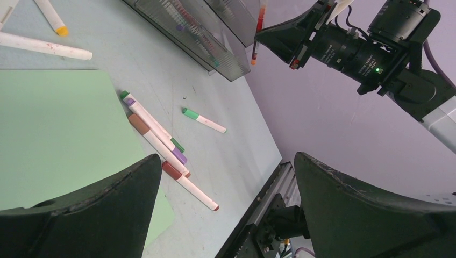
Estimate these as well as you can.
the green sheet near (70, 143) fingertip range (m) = 0.18
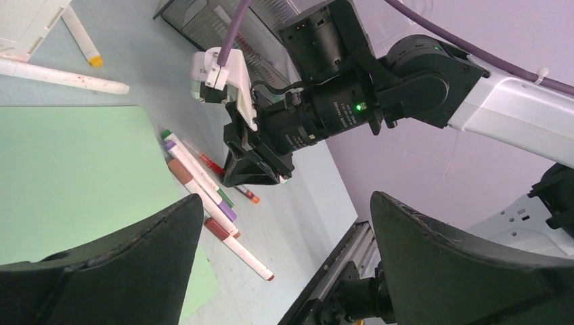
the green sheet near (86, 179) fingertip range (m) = 0.19
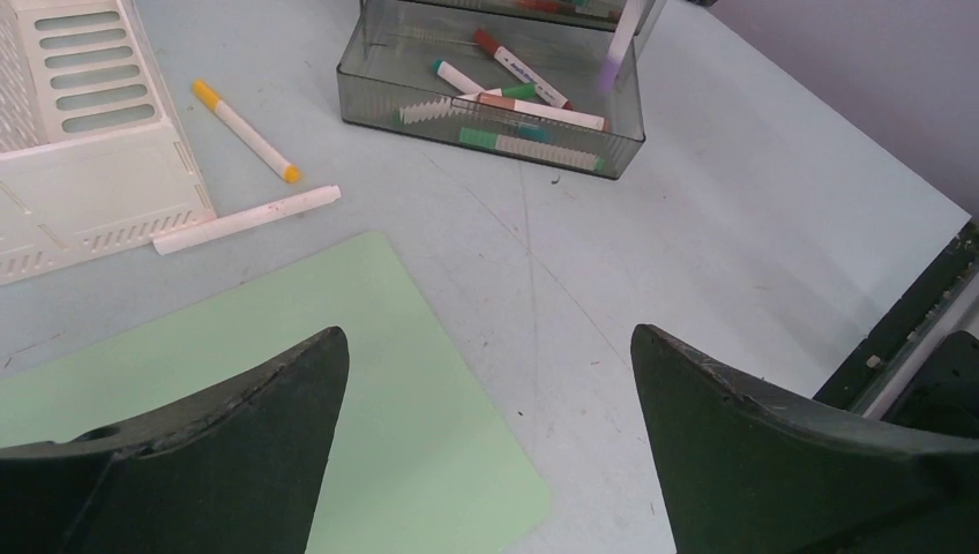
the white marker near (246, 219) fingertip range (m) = 0.25
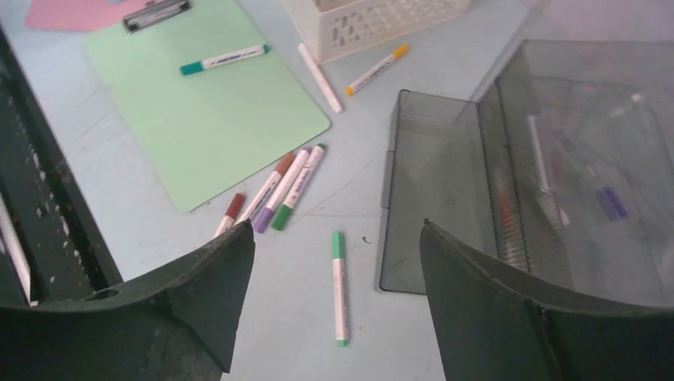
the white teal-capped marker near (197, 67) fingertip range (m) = 0.41
